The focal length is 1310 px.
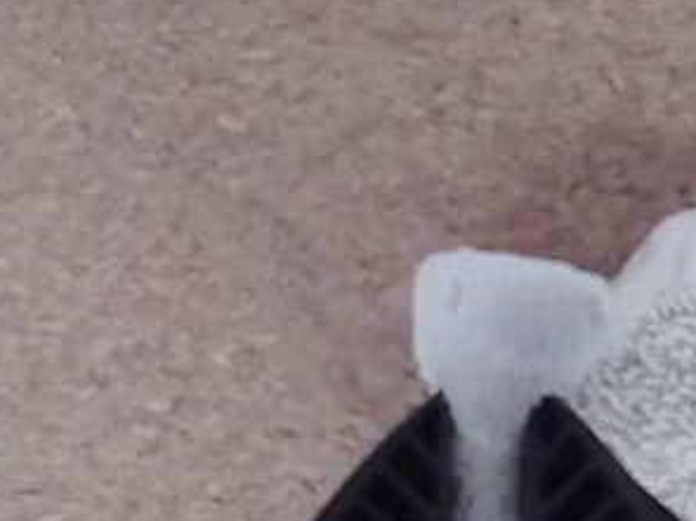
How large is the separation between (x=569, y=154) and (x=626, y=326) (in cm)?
1.8

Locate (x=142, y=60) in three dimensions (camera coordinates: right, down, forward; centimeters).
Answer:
(-2.0, -1.9, 12.0)

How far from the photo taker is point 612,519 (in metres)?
0.11

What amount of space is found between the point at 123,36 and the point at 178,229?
19mm

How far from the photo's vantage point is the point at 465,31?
0.387 feet

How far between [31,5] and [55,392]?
3.8cm

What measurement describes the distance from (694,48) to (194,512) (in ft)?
0.21

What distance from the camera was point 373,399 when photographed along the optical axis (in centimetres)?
12.2

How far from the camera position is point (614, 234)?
11.9 cm

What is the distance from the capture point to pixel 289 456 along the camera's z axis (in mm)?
123

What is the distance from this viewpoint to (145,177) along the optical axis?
12.1cm

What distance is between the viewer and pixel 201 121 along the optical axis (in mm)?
120

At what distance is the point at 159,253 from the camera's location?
0.12m

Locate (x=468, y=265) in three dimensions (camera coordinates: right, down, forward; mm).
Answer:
(11, 0, 120)

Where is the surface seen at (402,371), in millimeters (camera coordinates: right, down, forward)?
(5, 10, 122)

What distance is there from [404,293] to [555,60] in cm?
2.6

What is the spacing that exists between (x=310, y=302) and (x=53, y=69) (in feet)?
0.11

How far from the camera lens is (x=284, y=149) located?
4.73 inches
